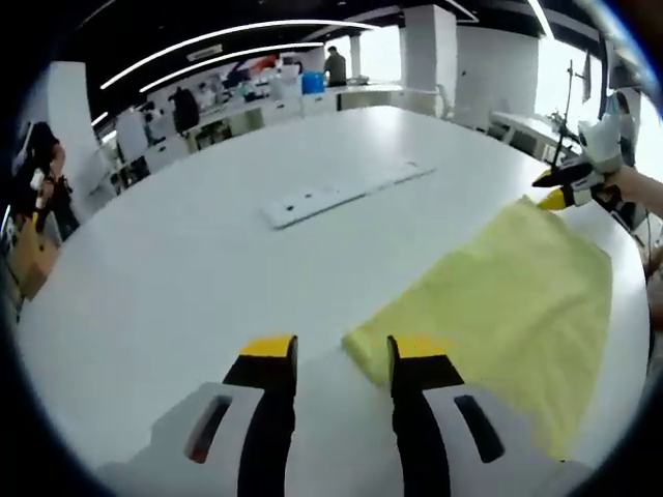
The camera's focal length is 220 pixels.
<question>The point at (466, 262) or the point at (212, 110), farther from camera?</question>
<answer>The point at (212, 110)</answer>
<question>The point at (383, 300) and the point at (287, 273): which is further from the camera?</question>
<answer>The point at (287, 273)</answer>
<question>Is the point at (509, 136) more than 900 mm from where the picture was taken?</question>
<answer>Yep</answer>
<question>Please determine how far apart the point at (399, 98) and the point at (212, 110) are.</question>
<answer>Approximately 3857 mm</answer>
